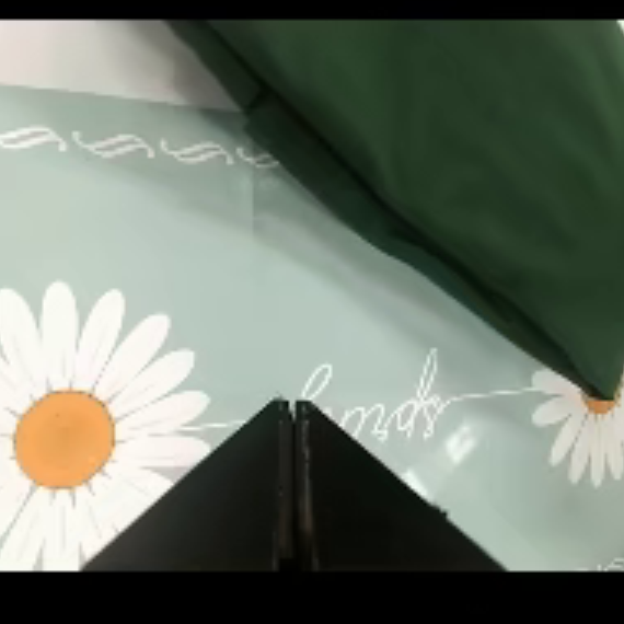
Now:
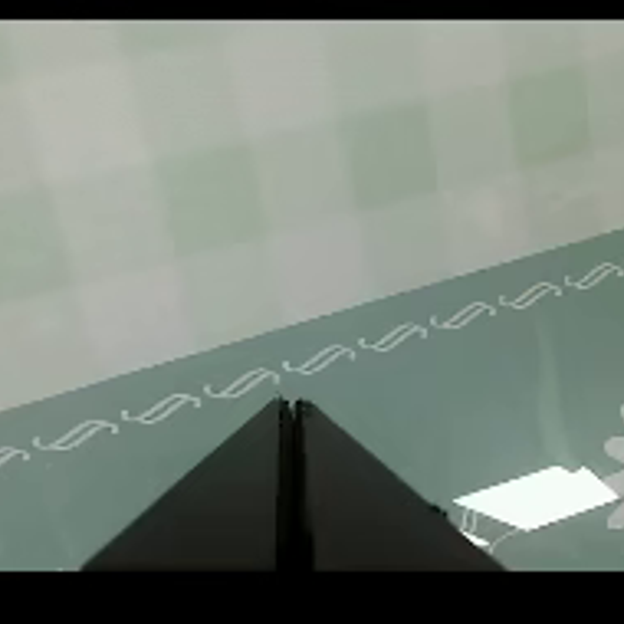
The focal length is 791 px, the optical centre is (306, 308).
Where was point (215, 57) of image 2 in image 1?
out of view
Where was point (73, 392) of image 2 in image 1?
[121, 99]
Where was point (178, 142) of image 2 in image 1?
out of view
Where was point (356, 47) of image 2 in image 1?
out of view
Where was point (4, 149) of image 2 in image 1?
out of view
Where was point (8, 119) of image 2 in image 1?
out of view
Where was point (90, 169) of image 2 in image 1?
out of view
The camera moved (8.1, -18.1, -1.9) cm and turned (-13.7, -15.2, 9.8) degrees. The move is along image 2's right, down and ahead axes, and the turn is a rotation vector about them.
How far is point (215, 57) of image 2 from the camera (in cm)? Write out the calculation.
Same point in image 1: out of view, so can't triangulate
Depth by eye ≈ 30.5 cm
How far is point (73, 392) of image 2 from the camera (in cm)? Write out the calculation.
Same point in image 1: (121, 99)
Lens distortion: small
Corrected for the turn = (121, 99) rotated by (13.7, 15.2, -9.8) degrees = (276, -90)
Shift in y = -90 − 392 = -482 px
Pixels from centre = -90 − 308 = -398 px
Depth = (focal length × move down − pixels from centre × move ahead) ÷ shift = (791 × (-18.1) − (-398) × (-1.9)) ÷ (-482) = (-14317.1 − 756.2) ÷ (-482) = -15073.3 ÷ (-482) = 31.3 cm
